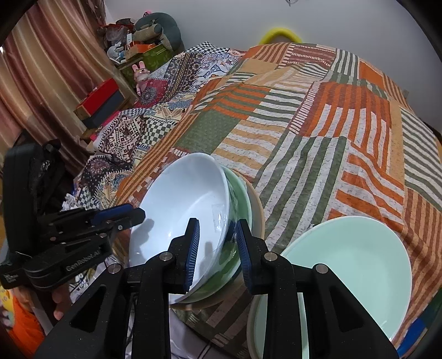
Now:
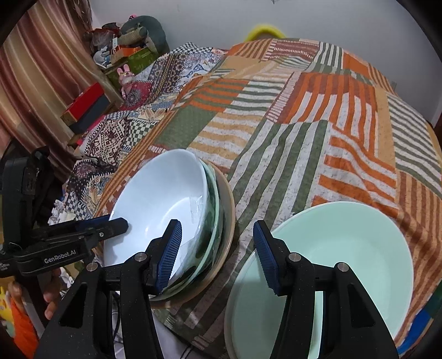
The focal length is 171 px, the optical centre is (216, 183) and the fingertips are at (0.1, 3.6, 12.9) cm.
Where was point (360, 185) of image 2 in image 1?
[372, 201]
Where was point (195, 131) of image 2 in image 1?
[219, 137]
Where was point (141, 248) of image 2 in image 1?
[164, 248]
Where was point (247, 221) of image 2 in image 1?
[270, 229]
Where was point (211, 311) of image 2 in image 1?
[233, 311]
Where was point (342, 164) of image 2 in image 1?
[358, 181]
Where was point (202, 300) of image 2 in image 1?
[225, 301]
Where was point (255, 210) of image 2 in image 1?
[278, 219]
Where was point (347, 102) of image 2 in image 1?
[364, 118]
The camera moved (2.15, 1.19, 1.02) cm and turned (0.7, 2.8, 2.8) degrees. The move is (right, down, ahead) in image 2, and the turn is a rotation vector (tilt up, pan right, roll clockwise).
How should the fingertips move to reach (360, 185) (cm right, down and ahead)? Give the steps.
Same point in image 1: (372, 201)
Lens distortion: too large to triangulate
Depth ≈ 13.0 cm
Right of the camera ≈ 14.9 cm
Down from the camera ≈ 0.2 cm
From the fingertips = (right, down, depth) − fingertips = (14.9, 0.2, 13.0) − (0.1, 3.6, 12.9) = (14.8, -3.4, 0.1) cm
Between the fingers? no
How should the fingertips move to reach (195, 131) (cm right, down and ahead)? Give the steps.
Same point in image 1: (219, 137)
Lens distortion: too large to triangulate
Depth ≈ 26.7 cm
Right of the camera ≈ -3.4 cm
Down from the camera ≈ -8.5 cm
From the fingertips = (right, down, depth) − fingertips = (-3.4, -8.5, 26.7) − (0.1, 3.6, 12.9) = (-3.5, -12.1, 13.8) cm
Between the fingers? no
